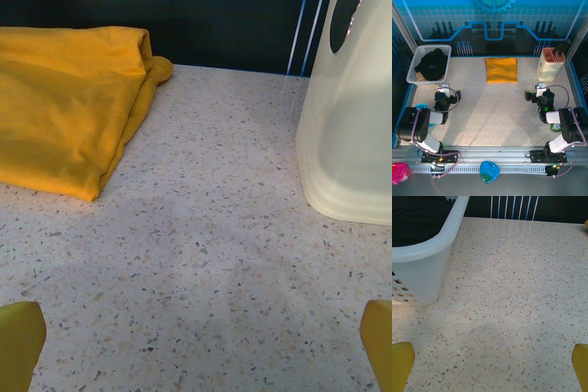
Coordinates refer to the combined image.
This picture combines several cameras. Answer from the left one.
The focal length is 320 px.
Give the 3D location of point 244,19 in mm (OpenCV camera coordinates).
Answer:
(60, -218, 393)

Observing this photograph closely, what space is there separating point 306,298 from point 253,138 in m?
0.161

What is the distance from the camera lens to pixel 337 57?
0.197 m

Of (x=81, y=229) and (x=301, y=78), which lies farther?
(x=301, y=78)

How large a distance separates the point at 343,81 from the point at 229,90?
19.3 centimetres

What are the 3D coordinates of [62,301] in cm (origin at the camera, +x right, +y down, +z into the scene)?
(-7.7, 6.0, 18.2)

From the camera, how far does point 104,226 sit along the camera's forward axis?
0.222 meters

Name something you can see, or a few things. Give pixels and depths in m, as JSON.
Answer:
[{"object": "folded yellow shirt", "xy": [33, 114], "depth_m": 0.290}]

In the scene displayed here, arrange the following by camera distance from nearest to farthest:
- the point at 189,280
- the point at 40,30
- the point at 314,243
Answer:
the point at 189,280
the point at 314,243
the point at 40,30

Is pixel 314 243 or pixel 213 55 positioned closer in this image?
pixel 314 243

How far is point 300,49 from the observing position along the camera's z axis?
16.04 inches

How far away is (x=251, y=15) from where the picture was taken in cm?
38.8

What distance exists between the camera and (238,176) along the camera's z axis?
0.862 ft

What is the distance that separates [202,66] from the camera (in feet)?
1.448

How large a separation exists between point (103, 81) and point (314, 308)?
0.924 ft

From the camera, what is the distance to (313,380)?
0.157 m

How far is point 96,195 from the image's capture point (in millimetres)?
231

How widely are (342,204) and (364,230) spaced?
0.087 feet
